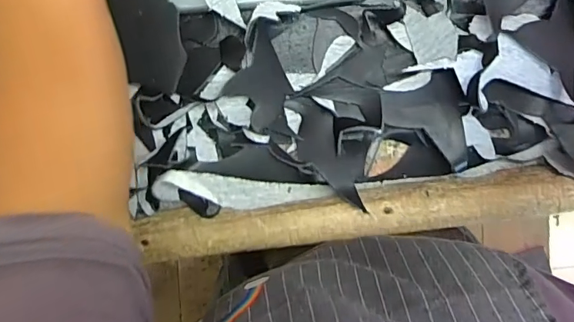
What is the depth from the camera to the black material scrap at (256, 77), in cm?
45.0
